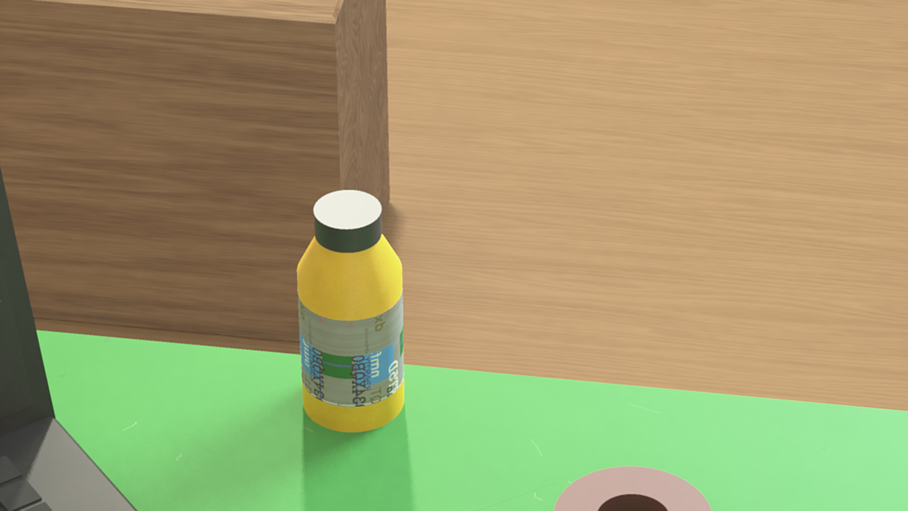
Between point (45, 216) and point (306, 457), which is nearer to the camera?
point (306, 457)

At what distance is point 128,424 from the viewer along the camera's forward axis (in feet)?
4.205

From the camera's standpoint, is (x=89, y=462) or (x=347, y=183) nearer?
(x=89, y=462)

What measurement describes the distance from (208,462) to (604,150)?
1848 millimetres

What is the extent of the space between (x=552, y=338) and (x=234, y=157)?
0.380 meters

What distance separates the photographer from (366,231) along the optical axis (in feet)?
4.015

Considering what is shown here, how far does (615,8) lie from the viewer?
3319 mm

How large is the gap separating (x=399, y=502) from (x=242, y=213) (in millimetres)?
1490

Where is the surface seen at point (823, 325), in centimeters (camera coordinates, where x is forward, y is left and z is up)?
(281.8, -37.3, -7.1)

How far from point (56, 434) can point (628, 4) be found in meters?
2.140

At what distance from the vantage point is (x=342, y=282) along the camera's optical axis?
1231mm

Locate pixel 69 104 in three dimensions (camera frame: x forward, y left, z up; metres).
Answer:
(2.664, 0.367, 0.144)

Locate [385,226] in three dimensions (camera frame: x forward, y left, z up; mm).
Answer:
(2960, 73, 31)

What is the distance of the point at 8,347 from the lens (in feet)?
4.084

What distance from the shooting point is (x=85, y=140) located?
268.7 centimetres

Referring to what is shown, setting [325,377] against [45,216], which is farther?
[45,216]

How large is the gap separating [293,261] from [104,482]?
1506mm

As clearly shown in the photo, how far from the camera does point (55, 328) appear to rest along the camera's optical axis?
2817 millimetres

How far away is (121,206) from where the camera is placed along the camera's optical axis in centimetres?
272.6

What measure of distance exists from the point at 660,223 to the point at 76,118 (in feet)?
2.153

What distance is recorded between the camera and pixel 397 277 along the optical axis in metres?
1.245
